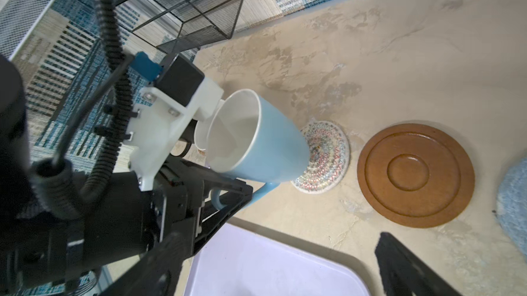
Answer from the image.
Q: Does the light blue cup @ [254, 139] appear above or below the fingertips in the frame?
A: above
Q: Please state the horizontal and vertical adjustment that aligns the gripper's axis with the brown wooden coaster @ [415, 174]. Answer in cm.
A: 15 centimetres right and 5 centimetres down
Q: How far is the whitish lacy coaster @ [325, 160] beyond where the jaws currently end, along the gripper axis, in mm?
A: ~179 millimetres
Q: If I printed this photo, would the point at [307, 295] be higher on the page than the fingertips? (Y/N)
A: N
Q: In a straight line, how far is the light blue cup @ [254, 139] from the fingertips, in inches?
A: ~4 inches
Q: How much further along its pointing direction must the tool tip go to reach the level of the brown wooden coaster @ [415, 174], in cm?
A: ~12 centimetres
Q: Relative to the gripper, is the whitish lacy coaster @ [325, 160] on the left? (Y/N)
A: N
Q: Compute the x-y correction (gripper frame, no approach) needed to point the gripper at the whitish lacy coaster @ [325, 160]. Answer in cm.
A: 7 centimetres right and 8 centimetres down
